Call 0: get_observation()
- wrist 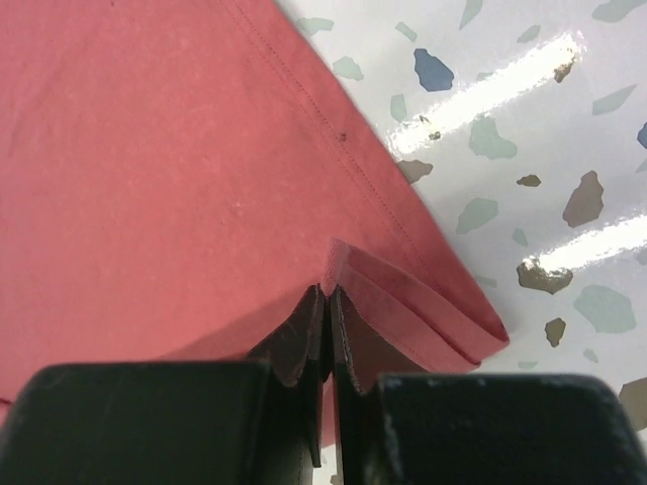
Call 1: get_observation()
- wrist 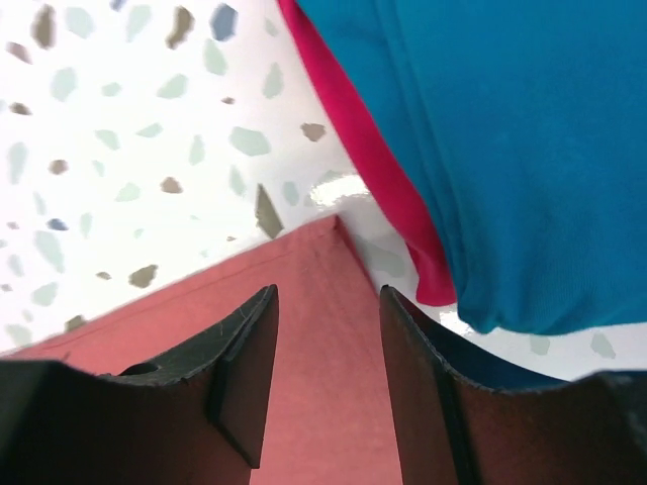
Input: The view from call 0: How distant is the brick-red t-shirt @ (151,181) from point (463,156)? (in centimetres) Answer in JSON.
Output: {"answer_cm": 18.1}
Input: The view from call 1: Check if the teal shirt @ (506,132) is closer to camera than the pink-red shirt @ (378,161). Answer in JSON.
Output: {"answer": true}
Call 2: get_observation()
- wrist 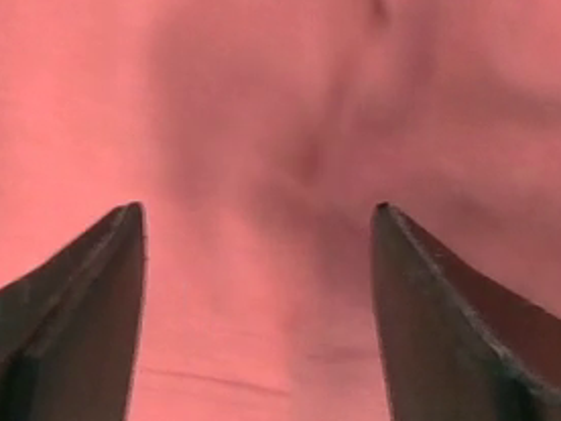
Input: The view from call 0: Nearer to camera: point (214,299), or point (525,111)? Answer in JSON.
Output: {"answer": "point (525,111)"}
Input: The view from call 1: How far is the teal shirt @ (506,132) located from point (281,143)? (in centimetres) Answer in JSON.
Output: {"answer_cm": 11.3}
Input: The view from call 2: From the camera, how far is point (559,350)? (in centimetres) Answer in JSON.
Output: {"answer_cm": 8.3}
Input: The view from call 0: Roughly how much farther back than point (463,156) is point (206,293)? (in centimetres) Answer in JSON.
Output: {"answer_cm": 7.4}
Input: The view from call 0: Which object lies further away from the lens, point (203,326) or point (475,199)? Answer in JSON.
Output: {"answer": "point (203,326)"}
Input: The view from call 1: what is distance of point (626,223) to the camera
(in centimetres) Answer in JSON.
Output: {"answer_cm": 10.2}
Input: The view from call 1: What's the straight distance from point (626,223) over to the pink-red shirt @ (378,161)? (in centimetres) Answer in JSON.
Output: {"answer_cm": 8.4}
